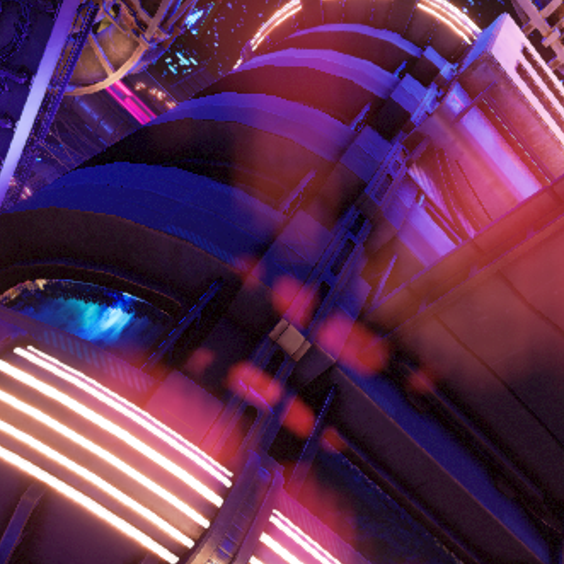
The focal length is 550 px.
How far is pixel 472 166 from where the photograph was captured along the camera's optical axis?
30.3ft

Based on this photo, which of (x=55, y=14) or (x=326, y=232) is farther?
(x=55, y=14)

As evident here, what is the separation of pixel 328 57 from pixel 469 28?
14.8 ft

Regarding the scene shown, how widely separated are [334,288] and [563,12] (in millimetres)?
12004

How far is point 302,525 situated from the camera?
4601mm

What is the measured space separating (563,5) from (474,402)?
38.9 feet

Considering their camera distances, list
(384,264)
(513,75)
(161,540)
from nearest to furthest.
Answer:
(161,540) → (384,264) → (513,75)

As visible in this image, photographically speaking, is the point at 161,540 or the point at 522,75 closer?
the point at 161,540

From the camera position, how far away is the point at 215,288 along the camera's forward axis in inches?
225

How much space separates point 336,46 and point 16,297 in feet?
31.7

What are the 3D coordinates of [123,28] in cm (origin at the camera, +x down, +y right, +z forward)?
(-782, -498, 1894)

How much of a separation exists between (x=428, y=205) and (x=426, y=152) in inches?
64.4

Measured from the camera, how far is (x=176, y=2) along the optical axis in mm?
18306

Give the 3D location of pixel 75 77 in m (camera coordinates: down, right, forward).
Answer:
(-6.93, -7.18, 20.69)

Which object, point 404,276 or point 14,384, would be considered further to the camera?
point 404,276

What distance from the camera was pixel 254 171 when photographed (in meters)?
8.40

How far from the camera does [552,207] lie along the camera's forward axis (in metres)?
5.14

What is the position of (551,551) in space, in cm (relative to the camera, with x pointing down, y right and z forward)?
(357, 357, 666)

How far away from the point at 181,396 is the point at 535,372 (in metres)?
4.09

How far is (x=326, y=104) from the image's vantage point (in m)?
10.7

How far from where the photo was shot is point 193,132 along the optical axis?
863cm

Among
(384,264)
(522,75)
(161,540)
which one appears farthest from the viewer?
(522,75)

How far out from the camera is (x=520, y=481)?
6.56 m
